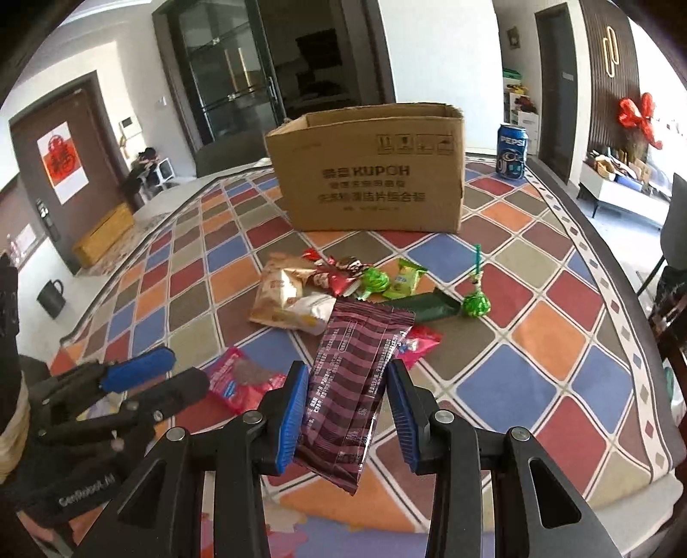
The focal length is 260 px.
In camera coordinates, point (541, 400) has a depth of 151 mm.
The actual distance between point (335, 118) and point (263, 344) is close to 349 mm.
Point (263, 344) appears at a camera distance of 243 mm.
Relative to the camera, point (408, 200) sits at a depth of 290 mm.
